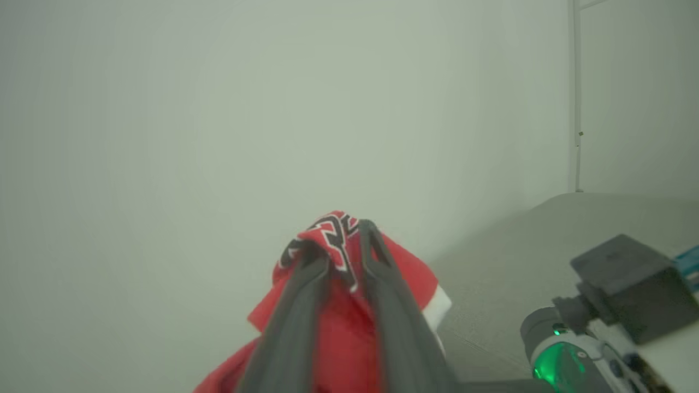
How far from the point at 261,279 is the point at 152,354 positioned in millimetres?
244

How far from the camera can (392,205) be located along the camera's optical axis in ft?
2.55

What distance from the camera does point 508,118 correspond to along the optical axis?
3.282ft

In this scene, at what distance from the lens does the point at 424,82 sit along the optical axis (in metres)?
0.76

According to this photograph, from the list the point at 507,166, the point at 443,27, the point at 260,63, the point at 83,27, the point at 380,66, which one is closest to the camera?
the point at 83,27

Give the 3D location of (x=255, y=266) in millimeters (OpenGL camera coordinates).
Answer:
(-209, -131, -584)

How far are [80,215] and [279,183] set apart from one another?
0.34 meters

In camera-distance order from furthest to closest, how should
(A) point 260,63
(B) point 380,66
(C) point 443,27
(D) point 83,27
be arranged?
1. (C) point 443,27
2. (B) point 380,66
3. (A) point 260,63
4. (D) point 83,27

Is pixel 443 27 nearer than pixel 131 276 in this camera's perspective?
No

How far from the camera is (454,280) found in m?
0.64

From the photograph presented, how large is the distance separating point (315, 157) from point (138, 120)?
337 mm

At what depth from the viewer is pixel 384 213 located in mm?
765

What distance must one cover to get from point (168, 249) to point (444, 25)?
35.26 inches

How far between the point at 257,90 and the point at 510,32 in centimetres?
94.7

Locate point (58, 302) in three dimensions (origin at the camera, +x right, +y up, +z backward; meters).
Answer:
(-0.476, -0.155, -0.402)

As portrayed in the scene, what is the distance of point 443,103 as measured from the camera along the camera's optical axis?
811 millimetres

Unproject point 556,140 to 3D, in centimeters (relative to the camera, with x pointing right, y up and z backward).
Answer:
(97.9, 31.9, -124.2)

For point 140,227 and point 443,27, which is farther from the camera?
point 443,27

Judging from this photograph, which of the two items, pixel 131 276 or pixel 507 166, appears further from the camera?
pixel 507 166

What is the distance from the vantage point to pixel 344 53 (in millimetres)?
623

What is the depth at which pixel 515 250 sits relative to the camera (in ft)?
2.27

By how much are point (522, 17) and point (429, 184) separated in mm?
728

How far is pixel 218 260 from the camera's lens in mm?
538
